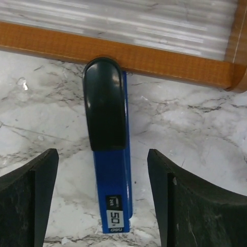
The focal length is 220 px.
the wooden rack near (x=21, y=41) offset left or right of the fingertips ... Left: 7 centimetres.
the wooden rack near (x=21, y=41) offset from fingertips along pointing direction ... 8 centimetres.
